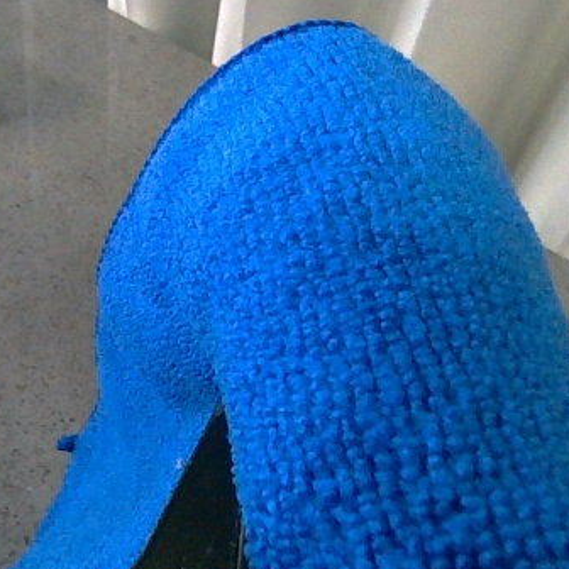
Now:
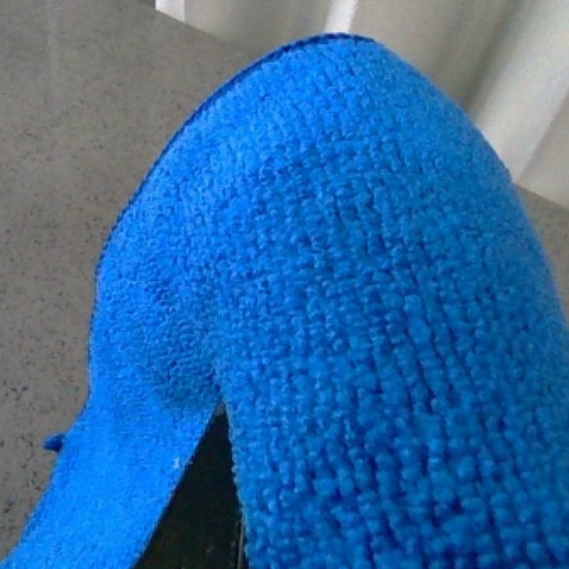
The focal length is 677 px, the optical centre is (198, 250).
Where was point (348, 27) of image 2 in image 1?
hidden
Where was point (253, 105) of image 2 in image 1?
moved
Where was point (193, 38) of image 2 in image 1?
hidden
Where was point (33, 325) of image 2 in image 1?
[82, 360]
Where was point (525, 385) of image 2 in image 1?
on the gripper
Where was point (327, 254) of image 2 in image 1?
moved
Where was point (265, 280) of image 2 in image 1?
moved
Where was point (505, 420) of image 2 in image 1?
on the gripper
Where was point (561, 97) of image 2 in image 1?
out of view
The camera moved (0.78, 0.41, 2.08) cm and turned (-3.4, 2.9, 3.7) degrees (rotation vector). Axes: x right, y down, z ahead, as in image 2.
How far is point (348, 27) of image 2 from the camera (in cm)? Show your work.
Match in image 1: hidden, so can't triangulate
Depth by eye ≈ 50.5 cm
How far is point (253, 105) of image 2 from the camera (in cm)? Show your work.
Match in image 1: it moved, so can't triangulate
Depth by eye ≈ 8.3 cm
